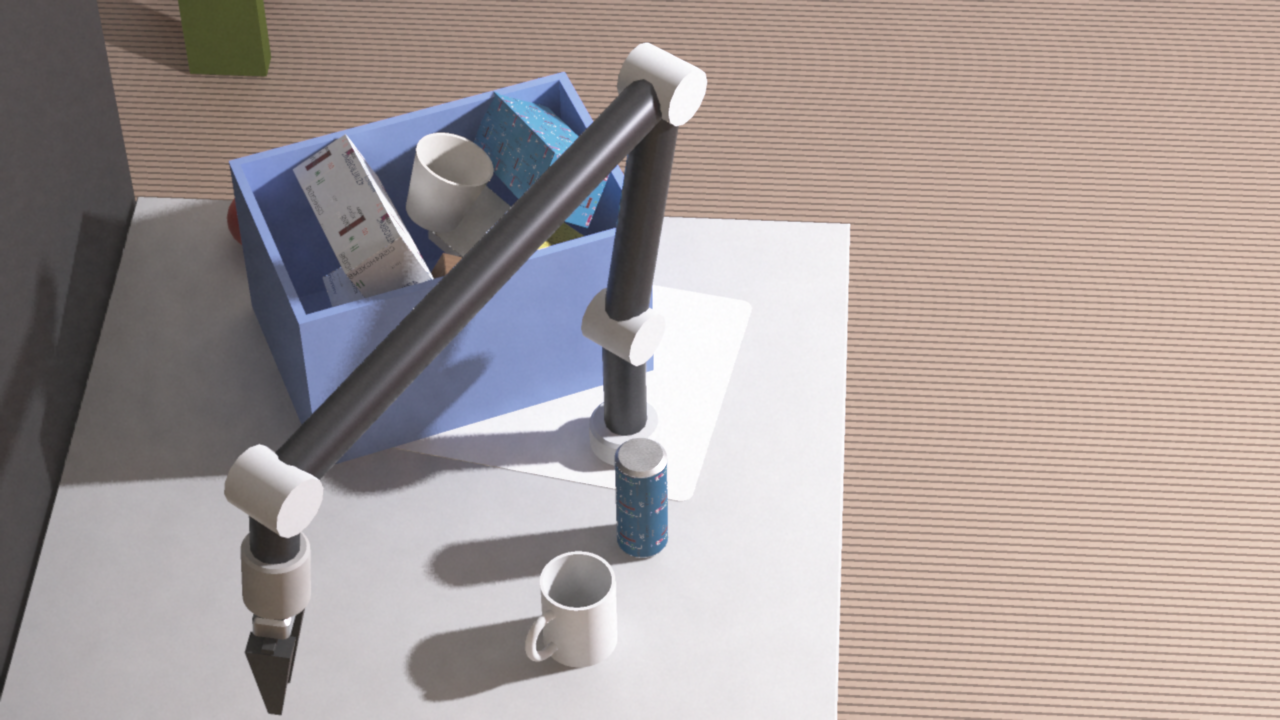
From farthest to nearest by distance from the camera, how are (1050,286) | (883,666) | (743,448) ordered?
(1050,286) → (883,666) → (743,448)

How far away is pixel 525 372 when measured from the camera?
9.983ft

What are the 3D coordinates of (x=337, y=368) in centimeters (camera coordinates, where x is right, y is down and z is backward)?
(-31.0, 0.9, -293.1)

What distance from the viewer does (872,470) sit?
3.882 metres

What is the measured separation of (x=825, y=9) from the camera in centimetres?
455.0

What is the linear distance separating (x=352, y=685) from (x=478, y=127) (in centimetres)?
65.3

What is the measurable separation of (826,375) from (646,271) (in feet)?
1.114

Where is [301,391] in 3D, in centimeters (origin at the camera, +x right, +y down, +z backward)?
(-35.4, 3.3, -299.4)

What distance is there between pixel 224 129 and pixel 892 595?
1.332m

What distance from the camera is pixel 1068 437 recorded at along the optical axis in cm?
391.8

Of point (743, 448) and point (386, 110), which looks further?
point (386, 110)

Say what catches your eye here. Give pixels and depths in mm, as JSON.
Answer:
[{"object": "mug", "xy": [576, 611], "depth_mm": 2779}, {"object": "can", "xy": [641, 497], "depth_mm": 2865}]

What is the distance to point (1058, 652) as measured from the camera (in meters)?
3.666

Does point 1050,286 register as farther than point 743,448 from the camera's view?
Yes

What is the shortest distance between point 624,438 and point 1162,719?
0.966 meters

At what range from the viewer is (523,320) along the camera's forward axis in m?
2.986

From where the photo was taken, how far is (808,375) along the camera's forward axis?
3.112 m

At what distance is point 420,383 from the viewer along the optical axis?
9.821 feet
